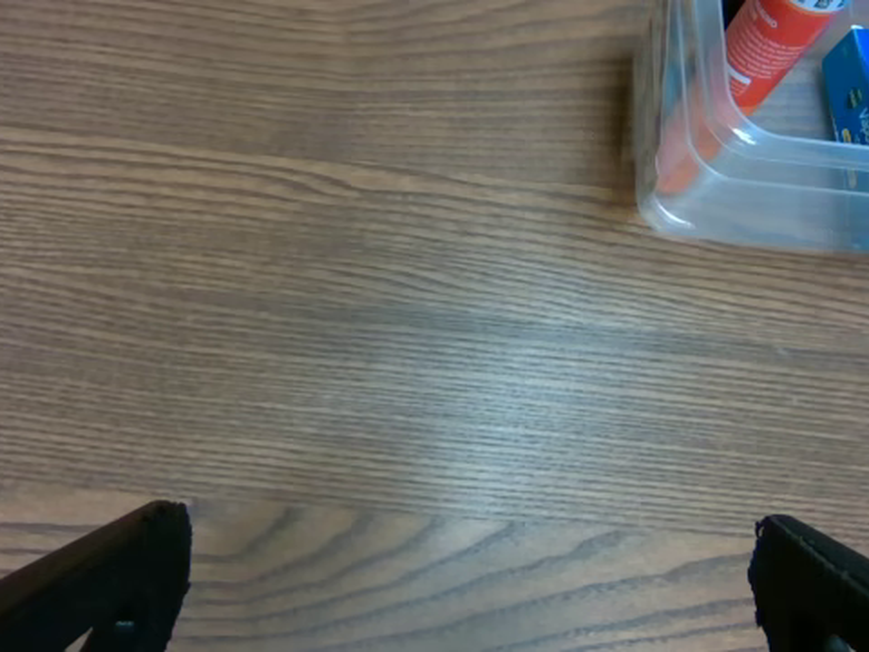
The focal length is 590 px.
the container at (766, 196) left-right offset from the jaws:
121 mm to the right.
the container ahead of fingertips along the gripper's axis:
166 mm.
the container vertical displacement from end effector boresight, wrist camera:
16 mm up.
